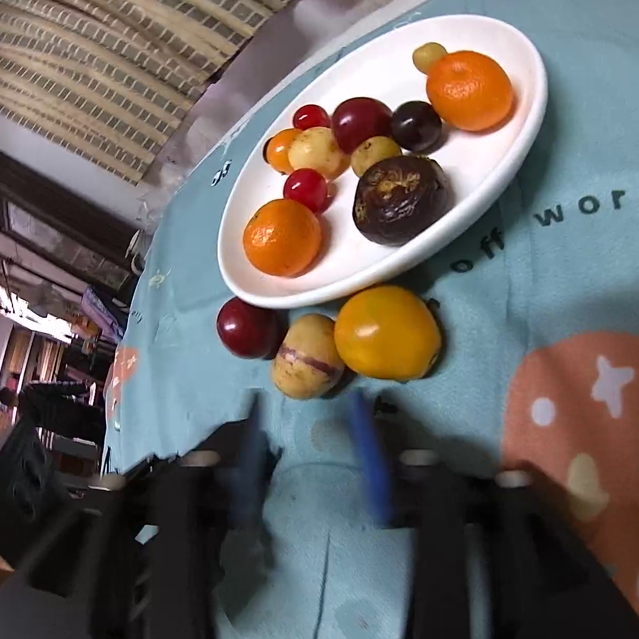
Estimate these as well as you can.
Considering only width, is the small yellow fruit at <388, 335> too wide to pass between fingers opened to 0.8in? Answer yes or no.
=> Yes.
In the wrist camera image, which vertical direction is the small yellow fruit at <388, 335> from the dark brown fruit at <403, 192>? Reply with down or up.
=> down
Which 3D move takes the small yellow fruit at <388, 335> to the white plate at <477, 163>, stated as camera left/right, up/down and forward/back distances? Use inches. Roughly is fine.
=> right 2, up 3 and forward 1
